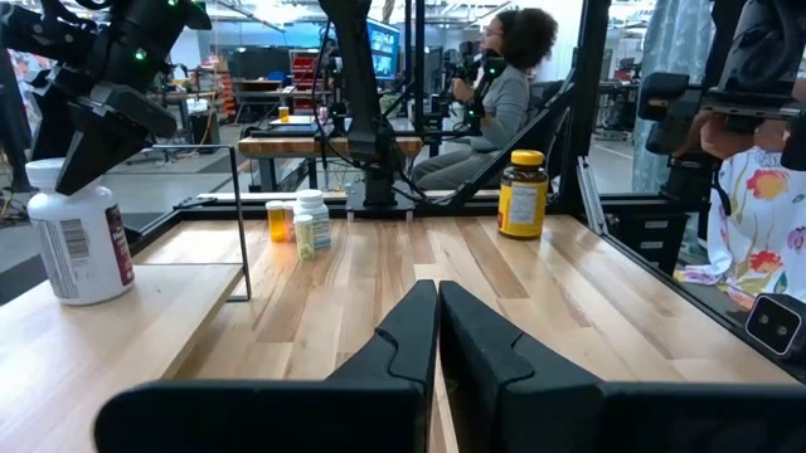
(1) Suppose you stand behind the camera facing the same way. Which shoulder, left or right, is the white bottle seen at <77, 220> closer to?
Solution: Left.
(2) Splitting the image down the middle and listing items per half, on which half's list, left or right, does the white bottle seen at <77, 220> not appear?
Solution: Right.
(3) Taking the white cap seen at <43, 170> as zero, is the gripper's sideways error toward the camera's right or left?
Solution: Right.
